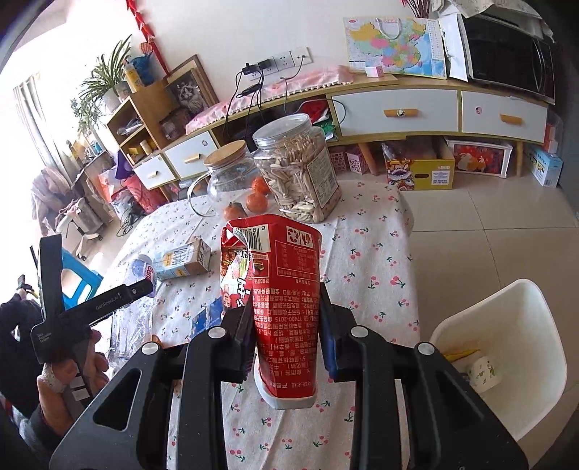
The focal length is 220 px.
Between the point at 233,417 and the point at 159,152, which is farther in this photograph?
the point at 159,152

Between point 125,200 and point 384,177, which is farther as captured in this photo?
point 125,200

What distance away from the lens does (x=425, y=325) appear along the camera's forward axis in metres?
0.448

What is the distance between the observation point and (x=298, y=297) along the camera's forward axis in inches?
3.57

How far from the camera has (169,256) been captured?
36.4 centimetres

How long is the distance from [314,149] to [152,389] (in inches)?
12.08

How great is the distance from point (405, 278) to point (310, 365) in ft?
0.661

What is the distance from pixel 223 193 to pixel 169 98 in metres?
1.194

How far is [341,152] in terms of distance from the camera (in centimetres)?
95.1

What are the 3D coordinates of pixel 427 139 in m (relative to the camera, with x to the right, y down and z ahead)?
(0.638, -0.448, 0.817)

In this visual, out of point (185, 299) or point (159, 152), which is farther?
point (159, 152)

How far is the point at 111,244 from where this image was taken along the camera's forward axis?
155.7 cm

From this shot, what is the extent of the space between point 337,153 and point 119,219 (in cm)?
224.7

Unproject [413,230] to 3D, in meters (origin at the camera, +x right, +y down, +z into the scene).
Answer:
(0.405, -0.016, 0.649)

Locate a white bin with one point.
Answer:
(506, 344)

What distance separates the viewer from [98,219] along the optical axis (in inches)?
76.17

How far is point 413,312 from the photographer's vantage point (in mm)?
208

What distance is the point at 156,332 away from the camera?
0.977ft
